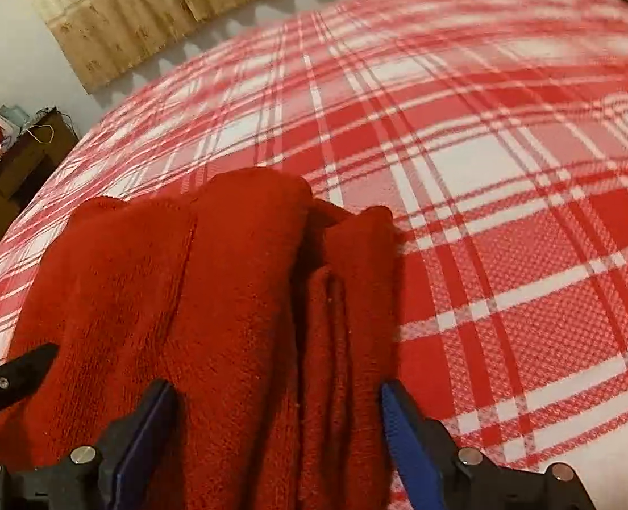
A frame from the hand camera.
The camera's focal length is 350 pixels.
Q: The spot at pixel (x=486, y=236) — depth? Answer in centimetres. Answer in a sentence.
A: The distance from the camera to the spot at pixel (x=486, y=236) is 14.0 cm.
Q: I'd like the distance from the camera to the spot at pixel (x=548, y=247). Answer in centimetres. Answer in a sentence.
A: The range from the camera to the spot at pixel (x=548, y=247) is 12.4 cm.
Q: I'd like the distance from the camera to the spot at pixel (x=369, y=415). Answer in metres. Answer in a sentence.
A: The spot at pixel (x=369, y=415) is at a depth of 0.104 m.
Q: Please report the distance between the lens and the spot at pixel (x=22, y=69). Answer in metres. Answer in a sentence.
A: In camera coordinates, the spot at pixel (x=22, y=69) has a depth of 1.484 m.
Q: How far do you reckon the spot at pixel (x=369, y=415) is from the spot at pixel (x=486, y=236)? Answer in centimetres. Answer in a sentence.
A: Taking depth into account, the spot at pixel (x=369, y=415) and the spot at pixel (x=486, y=236) are 9.1 cm apart.
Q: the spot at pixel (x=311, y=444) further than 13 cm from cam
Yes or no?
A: no
